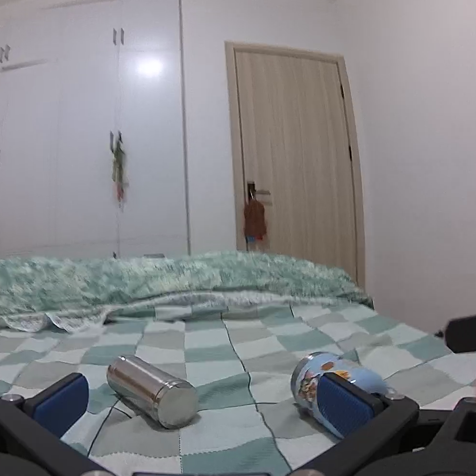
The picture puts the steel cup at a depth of forty-three centimetres.
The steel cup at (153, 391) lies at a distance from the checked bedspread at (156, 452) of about nine centimetres.
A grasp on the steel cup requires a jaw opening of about six centimetres.
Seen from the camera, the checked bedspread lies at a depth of thirty-five centimetres.
